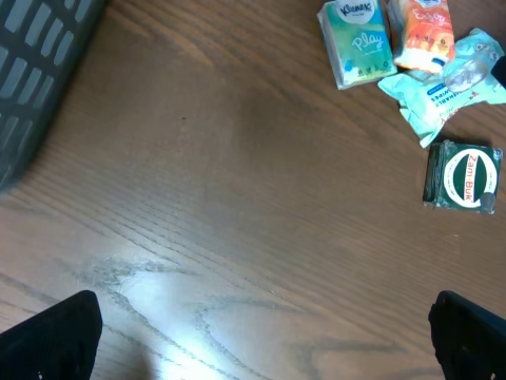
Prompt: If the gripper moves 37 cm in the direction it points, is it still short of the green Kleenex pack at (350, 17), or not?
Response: no

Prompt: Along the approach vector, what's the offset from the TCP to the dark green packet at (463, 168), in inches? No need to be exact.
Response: ~9 in

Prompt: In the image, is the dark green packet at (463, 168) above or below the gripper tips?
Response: above

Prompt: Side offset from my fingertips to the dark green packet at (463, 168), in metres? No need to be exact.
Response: right by 0.19 m

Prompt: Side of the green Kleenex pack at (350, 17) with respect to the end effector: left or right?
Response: right

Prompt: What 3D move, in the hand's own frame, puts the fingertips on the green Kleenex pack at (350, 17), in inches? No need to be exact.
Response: right by 3 in, up by 3 in, forward by 10 in

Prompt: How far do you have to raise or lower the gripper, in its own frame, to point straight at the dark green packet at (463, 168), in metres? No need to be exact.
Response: down by 0.05 m

